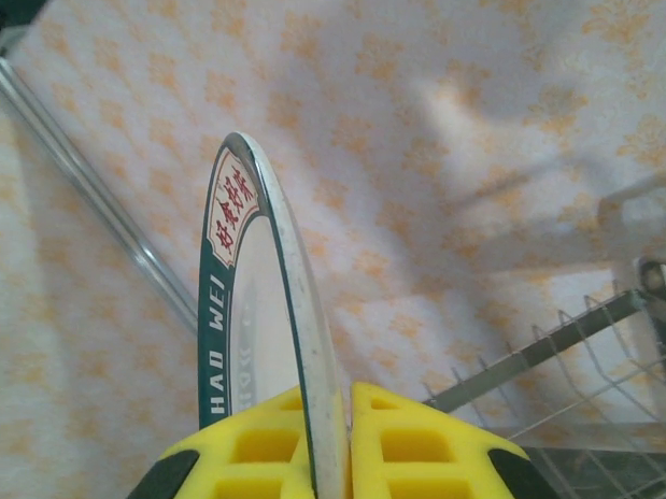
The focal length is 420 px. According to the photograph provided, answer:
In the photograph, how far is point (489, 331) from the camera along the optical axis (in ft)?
1.960

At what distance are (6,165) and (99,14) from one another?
294 mm

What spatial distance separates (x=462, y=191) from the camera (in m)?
0.496

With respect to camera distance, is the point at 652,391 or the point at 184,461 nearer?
the point at 184,461

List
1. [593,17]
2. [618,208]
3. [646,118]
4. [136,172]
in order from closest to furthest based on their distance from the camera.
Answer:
1. [593,17]
2. [646,118]
3. [618,208]
4. [136,172]

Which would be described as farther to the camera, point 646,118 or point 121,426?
point 121,426

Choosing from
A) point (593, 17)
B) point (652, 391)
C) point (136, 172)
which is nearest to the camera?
point (593, 17)

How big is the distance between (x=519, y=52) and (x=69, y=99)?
2.199ft

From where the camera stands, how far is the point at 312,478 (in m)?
0.057

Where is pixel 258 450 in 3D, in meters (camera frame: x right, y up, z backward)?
(-0.013, -0.034, -0.072)

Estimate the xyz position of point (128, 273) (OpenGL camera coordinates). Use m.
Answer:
(-0.381, -0.045, -0.787)

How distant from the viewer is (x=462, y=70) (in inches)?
16.64

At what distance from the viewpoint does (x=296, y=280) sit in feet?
0.220

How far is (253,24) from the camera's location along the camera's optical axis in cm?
48.4

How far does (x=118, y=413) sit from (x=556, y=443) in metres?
0.728

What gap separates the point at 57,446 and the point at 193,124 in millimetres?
527

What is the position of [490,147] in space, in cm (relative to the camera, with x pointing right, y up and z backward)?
(17.2, 11.1, -45.4)

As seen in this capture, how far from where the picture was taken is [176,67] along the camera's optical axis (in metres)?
0.561

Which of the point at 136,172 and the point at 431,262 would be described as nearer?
the point at 431,262

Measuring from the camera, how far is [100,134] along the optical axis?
0.697m

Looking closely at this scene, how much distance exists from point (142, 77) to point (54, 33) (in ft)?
0.521

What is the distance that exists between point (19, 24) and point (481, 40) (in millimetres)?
679

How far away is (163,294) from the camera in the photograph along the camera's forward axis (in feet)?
2.706
